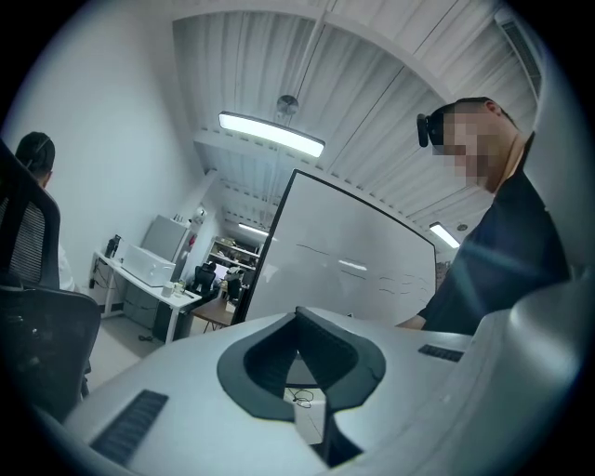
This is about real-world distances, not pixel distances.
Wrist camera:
<question>Checking: how far is the spot at pixel (351, 256) from the spot at pixel (239, 286)? A rough figure will do.</question>
<answer>2.5 meters</answer>
<question>is the camera less than 1 meter away from the spot at pixel (285, 155)
(Y/N)</question>
<answer>N</answer>
<question>Could you estimate how far the spot at pixel (267, 181) is from the camera? A rough figure will do.</question>
<answer>2.7 meters</answer>
<question>The spot at pixel (383, 307) or the spot at pixel (176, 299), farther from camera?</question>
<answer>the spot at pixel (176, 299)</answer>
<question>In the actual world, the spot at pixel (383, 307) is how far from the spot at pixel (267, 181)? A rough figure will do.</question>
<answer>2.8 meters</answer>
<question>Is it the spot at pixel (424, 227) or the spot at pixel (351, 256) that's closer to the camera?</question>
<answer>the spot at pixel (351, 256)</answer>
<question>What's the spatial distance between the spot at pixel (285, 155) and the spot at pixel (176, 299)? A rough figure will do.</question>
<answer>2.3 meters</answer>
